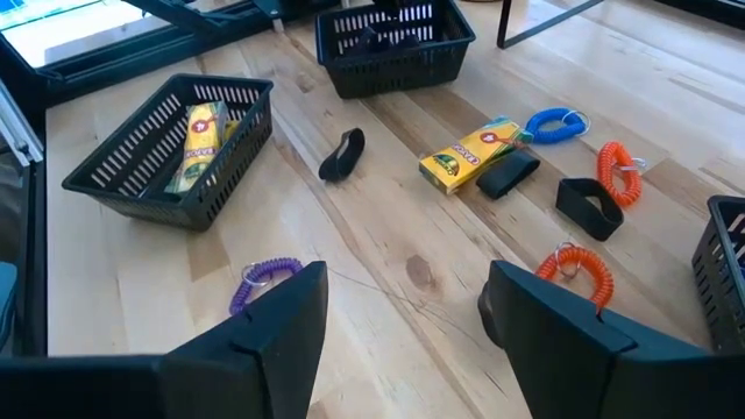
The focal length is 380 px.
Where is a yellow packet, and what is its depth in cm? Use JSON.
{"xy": [459, 162], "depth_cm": 31.2}
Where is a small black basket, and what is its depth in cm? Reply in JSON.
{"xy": [719, 251], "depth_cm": 21.3}
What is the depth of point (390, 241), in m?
0.292
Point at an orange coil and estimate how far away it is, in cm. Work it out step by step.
Pixel: (614, 156)
Endpoints: (601, 149), (637, 199)
Span in the image = sqrt((637 - 601)**2 + (199 - 149)**2) = 62 px
Physical span ~ 5.2 cm
Depth = focal length * physical span / span in the image = 380 * 5.2 / 62 = 31.9 cm
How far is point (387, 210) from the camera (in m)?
0.312
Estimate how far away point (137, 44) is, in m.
0.504
